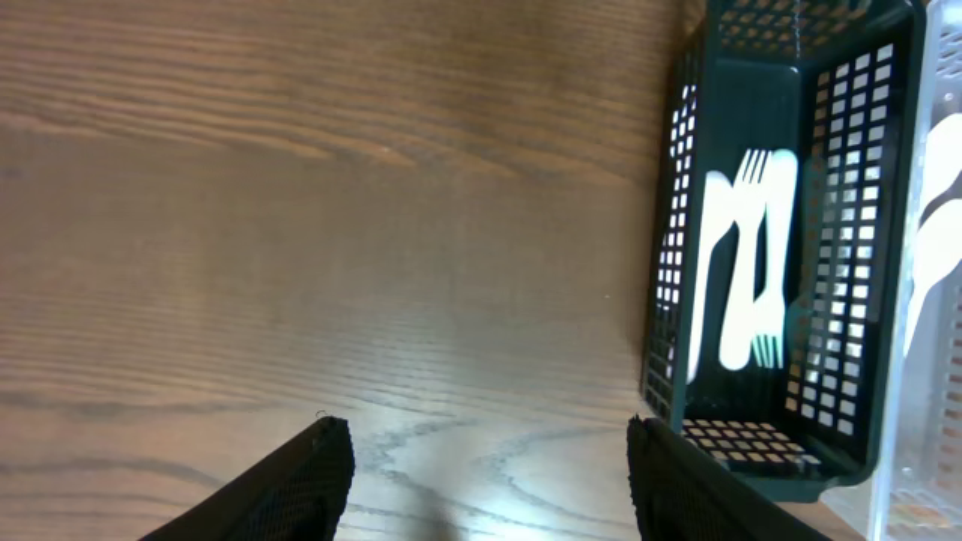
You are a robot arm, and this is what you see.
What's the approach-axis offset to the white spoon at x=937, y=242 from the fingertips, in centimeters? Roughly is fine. 26 centimeters.
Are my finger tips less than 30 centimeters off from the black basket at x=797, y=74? No.
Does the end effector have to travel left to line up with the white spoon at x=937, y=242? No.
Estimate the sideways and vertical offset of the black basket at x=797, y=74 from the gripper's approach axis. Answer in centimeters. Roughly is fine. Right by 23 centimeters and up by 5 centimeters.
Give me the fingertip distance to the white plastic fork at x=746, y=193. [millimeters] 338 millimeters.
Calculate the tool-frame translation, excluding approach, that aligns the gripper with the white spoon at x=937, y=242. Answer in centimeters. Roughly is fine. Right by 34 centimeters and down by 7 centimeters.
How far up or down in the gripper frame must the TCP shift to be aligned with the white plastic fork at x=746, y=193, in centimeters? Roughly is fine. Down by 3 centimeters.
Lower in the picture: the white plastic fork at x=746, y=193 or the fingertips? The fingertips.
